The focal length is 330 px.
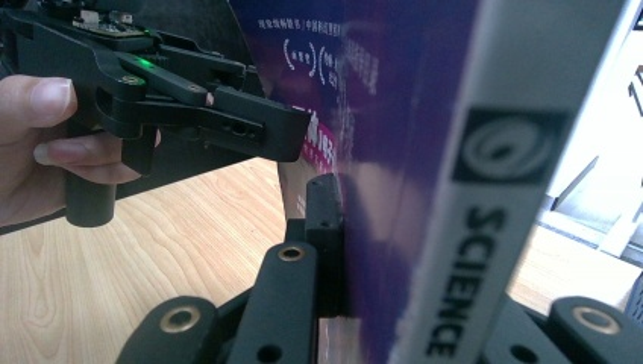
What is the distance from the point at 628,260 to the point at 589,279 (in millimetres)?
1349

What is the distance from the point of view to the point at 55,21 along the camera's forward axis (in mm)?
136

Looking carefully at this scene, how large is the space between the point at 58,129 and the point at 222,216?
0.928 feet

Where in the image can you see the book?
(395, 152)

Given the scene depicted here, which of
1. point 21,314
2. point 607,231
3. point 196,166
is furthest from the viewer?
point 607,231

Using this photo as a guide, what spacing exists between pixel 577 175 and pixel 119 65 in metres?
2.137

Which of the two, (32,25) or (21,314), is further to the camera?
(21,314)

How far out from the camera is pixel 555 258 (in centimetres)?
37.5

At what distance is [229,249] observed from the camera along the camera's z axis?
38.1 centimetres

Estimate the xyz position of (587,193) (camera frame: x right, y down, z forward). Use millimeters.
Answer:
(1382, 61, 1694)

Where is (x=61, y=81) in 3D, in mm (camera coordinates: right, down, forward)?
(-102, -40, 129)

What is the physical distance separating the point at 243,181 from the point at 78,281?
251mm

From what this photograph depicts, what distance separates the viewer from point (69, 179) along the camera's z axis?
0.184 m

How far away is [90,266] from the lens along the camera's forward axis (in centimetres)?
35.3

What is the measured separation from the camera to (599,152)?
2089 millimetres

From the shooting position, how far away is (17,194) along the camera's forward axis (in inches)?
6.69

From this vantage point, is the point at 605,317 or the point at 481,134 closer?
the point at 481,134

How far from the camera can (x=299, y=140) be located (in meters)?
0.141
